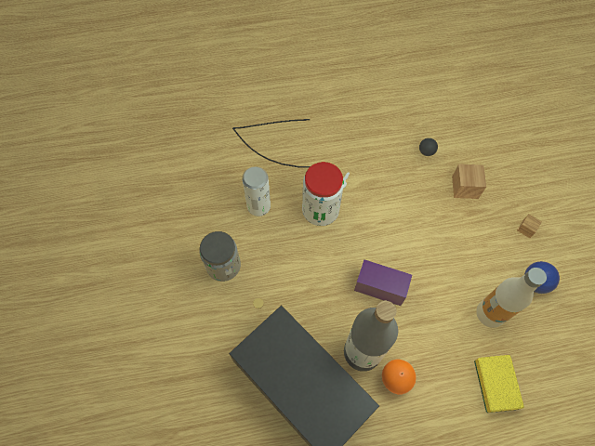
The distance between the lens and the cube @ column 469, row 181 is 45.7 inches.
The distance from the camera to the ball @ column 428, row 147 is 47.9 inches.
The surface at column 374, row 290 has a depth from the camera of 42.0 inches.
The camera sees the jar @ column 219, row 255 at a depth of 40.5 inches.
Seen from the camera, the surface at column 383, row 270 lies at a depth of 42.0 inches.
